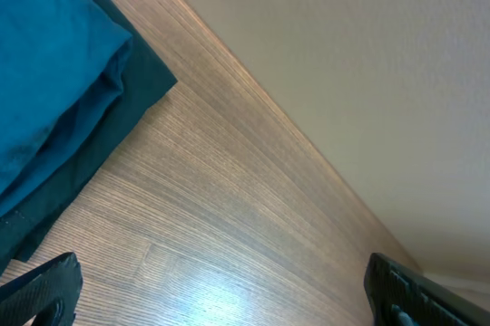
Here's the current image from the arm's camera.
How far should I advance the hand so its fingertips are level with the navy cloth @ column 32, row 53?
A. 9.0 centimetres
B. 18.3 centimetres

A

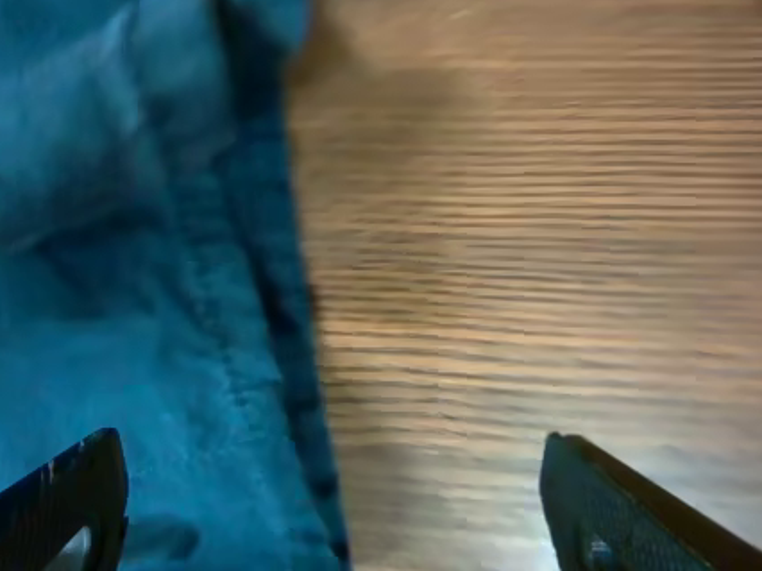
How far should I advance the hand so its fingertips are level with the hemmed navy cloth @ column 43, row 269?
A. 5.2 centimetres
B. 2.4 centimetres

A

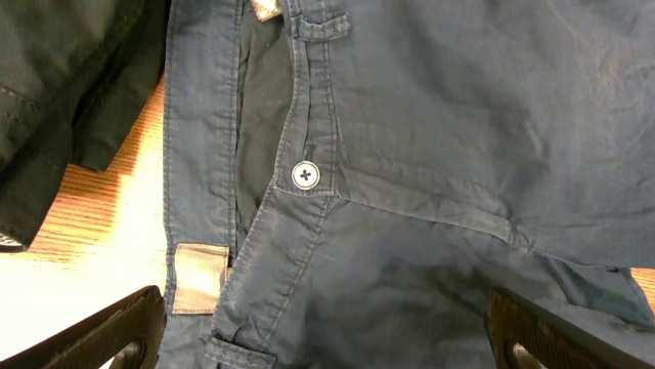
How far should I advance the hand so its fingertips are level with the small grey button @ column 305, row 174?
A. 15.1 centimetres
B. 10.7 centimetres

B

